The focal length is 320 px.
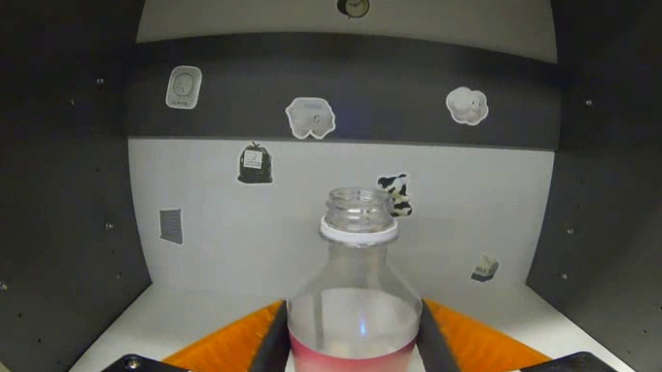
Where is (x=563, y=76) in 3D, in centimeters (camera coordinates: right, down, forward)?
(26.1, -13.8, 25.8)

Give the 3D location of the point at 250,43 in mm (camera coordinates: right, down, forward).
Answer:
(-80, -152, 260)

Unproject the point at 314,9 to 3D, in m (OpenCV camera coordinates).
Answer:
(-0.019, -0.192, 0.254)

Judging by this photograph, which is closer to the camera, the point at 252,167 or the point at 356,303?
the point at 356,303

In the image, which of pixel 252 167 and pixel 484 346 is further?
pixel 252 167

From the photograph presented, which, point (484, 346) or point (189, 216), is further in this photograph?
point (189, 216)

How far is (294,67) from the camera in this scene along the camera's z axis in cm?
26.6

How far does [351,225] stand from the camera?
0.108 m

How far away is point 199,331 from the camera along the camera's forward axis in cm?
26.2

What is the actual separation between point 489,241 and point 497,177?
8.2cm

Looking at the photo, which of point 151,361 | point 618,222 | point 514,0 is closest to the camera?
point 151,361

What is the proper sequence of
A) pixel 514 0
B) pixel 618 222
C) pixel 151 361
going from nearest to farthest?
pixel 151 361 → pixel 618 222 → pixel 514 0

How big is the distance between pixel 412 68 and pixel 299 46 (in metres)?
0.109

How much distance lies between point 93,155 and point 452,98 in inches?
13.69

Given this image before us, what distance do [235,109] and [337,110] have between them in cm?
9.6

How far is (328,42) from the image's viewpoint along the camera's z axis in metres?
0.261

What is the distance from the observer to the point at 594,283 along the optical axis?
0.681ft

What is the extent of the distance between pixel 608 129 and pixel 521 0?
195 mm

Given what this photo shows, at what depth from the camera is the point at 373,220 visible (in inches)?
4.29

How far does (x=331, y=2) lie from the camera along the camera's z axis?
0.252m

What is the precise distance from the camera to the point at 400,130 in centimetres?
27.9

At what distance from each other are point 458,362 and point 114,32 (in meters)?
0.373

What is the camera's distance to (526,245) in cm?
30.9
